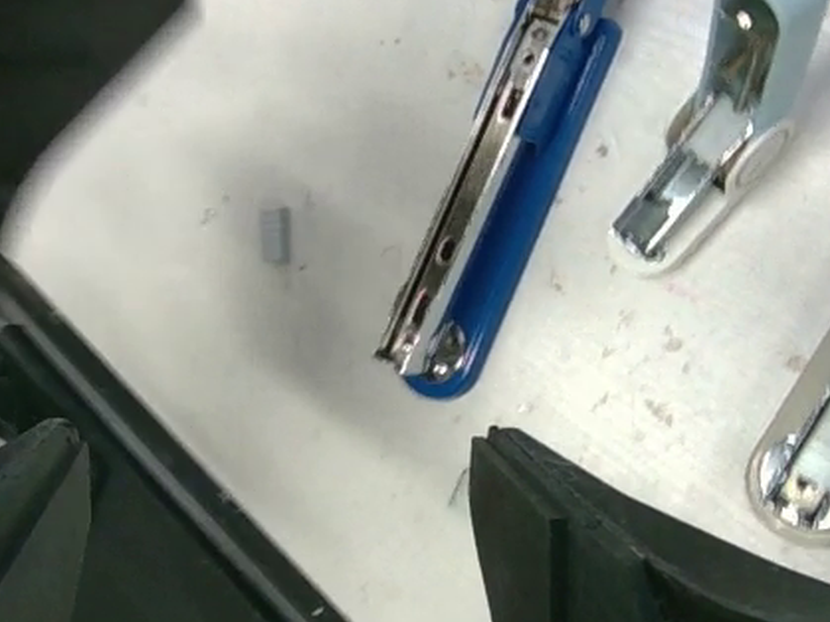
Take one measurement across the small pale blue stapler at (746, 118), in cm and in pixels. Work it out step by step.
Physical size ≈ 3.0 cm
Opposite edges: (692, 94), (787, 137)
Apparent size = sqrt((787 - 692)^2 + (137 - 94)^2) = 104 px
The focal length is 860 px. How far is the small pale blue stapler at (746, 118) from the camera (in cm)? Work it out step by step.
Distance = focal length * physical size / apparent size = 860 * 3.0 / 104 = 24.8 cm
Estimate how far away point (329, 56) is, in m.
0.381
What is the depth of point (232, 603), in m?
0.425
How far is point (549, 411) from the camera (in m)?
0.317
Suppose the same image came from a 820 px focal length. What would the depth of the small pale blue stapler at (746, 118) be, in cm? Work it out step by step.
Distance = focal length * physical size / apparent size = 820 * 3.0 / 104 = 23.7 cm
